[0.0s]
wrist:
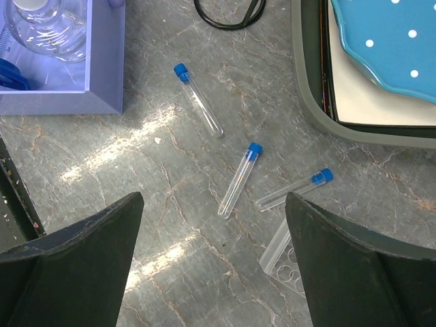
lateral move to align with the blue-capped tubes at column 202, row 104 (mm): left: 12
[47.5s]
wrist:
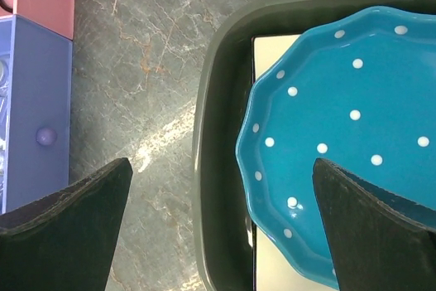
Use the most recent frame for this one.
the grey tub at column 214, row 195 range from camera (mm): 267
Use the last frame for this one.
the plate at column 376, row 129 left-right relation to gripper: right
